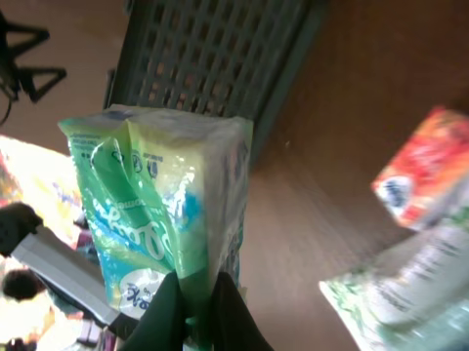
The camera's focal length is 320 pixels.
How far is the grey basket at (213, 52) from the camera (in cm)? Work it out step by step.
Physical span ≈ 27.1 cm
Edge pixels: (129, 23), (292, 82)
Apparent span = √((292 − 129)² + (82 − 23)²) = 173 px
Depth = focal length × physical span ÷ apparent span = 320 × 27.1 ÷ 173 = 50.1 cm
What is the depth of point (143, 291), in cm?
10.9
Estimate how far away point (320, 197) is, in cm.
35.8
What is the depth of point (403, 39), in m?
0.303
